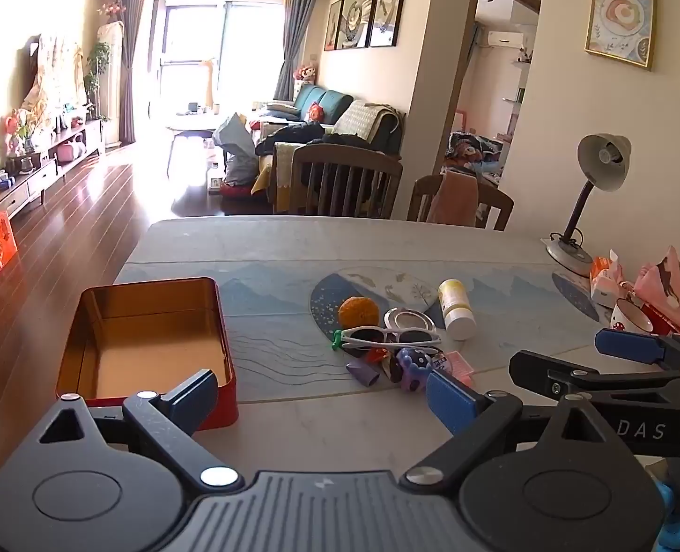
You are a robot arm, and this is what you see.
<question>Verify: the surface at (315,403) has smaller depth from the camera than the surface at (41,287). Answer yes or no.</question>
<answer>yes</answer>
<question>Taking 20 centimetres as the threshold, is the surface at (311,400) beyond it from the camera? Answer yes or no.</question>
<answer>yes</answer>
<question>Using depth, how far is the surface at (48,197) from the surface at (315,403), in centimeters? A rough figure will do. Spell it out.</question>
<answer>three hundred thirty-eight centimetres</answer>
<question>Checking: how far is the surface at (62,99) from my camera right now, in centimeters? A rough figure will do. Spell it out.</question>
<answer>two hundred forty centimetres</answer>
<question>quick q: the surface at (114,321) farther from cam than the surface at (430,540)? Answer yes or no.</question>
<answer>yes</answer>
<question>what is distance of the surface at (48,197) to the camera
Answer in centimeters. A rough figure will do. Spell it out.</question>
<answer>two hundred thirty-two centimetres</answer>
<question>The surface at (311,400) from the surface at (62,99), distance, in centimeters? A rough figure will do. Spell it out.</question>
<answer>three hundred ninety-seven centimetres</answer>
